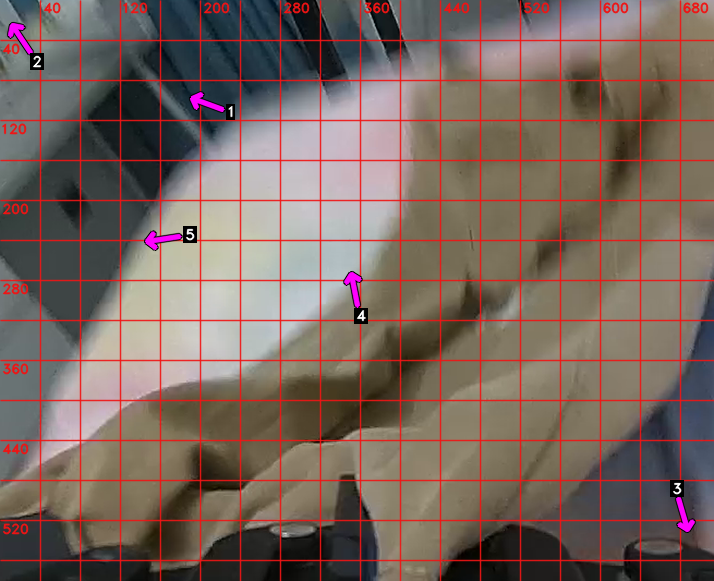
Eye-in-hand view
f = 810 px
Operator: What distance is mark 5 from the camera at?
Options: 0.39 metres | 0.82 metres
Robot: 0.82 metres
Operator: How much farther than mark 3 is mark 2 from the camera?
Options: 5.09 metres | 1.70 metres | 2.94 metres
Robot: 1.70 metres
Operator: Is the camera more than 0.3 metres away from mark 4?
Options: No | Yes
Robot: Yes
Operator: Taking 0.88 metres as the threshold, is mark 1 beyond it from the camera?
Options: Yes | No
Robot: Yes
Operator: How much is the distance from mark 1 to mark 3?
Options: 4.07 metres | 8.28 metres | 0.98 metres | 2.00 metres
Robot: 2.00 metres
